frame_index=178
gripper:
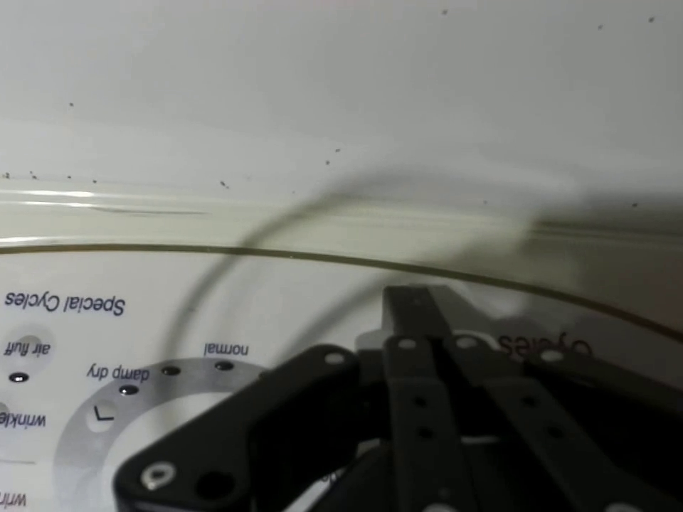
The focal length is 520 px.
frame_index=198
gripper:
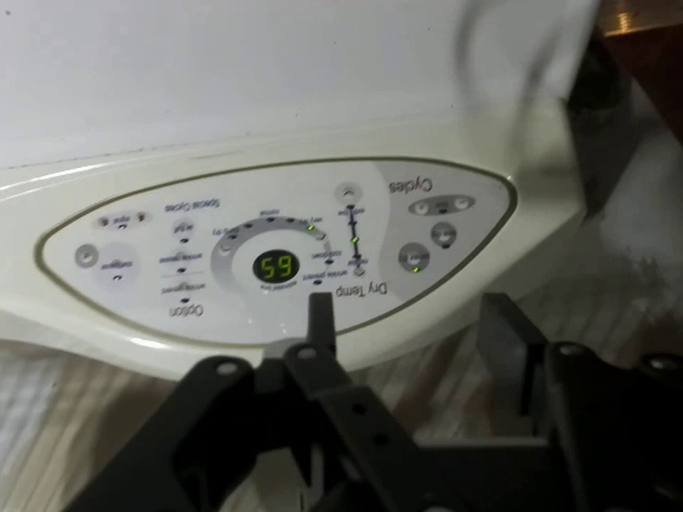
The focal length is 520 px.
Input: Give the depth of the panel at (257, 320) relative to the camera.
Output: 37.8 centimetres
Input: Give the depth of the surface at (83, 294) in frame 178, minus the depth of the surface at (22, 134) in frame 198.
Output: -19.7 centimetres
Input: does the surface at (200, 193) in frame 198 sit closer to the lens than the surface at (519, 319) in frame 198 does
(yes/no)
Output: No
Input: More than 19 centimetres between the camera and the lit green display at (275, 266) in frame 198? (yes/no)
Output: Yes
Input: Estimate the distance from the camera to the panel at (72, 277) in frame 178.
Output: 18.0 centimetres
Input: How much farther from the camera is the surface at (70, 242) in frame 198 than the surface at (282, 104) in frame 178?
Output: 20.7 centimetres
